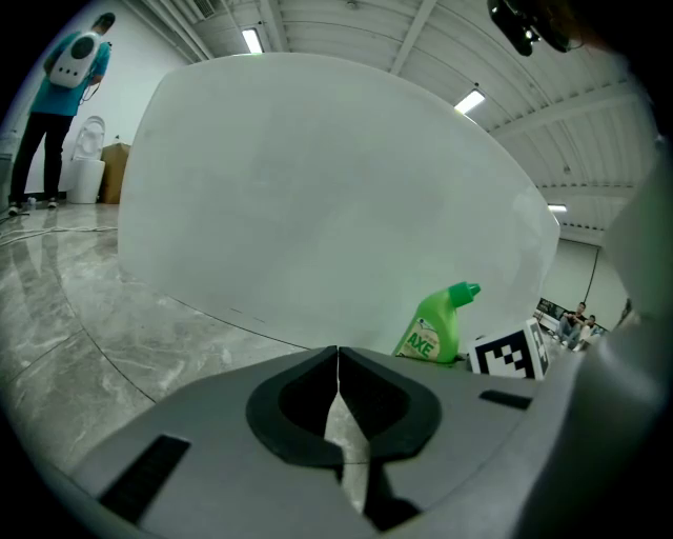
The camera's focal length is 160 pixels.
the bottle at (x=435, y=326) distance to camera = 17.3 centimeters
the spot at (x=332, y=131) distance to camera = 20.0 centimeters
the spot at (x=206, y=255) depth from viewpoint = 24.2 centimeters
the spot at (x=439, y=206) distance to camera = 23.4 centimeters
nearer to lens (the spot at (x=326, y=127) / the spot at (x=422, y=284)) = the spot at (x=326, y=127)
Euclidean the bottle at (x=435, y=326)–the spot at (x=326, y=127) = 32.4 centimeters
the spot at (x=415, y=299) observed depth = 27.6 centimeters
